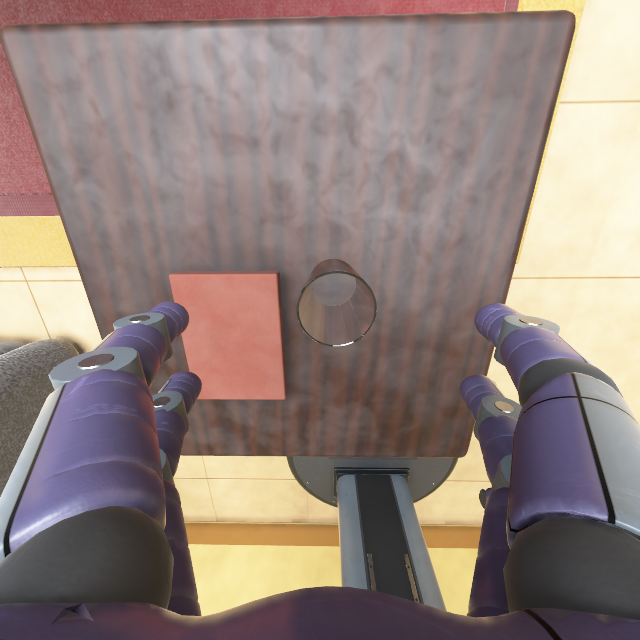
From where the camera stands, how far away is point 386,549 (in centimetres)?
68.9

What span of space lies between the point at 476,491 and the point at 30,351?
1.953m

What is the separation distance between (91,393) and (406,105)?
341mm

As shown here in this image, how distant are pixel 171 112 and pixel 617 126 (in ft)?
3.872

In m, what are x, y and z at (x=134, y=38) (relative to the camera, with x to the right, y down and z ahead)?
(-0.177, -0.269, 0.251)

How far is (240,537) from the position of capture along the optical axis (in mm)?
1346

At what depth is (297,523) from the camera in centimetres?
140.5

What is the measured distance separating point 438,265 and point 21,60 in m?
0.482

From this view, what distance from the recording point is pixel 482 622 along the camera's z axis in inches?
1.15

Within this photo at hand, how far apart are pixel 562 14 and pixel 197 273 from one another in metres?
0.437

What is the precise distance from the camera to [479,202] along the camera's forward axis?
0.971 ft

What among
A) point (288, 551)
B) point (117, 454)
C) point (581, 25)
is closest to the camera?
point (117, 454)

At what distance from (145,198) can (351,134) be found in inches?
9.48

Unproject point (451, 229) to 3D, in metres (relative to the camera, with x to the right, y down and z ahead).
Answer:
(0.154, -0.106, 0.307)

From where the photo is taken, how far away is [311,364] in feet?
1.229

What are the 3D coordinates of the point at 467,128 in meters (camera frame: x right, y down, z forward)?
(0.152, -0.198, 0.271)

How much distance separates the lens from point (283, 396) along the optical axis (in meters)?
0.369

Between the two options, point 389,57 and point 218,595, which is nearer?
point 389,57

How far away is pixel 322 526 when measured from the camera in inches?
54.73

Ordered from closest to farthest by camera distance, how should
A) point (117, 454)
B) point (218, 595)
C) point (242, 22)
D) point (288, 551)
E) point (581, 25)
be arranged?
point (117, 454) < point (242, 22) < point (581, 25) < point (218, 595) < point (288, 551)

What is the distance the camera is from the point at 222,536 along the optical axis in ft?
4.432

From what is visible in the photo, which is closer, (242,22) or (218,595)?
(242,22)

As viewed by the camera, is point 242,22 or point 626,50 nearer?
point 242,22
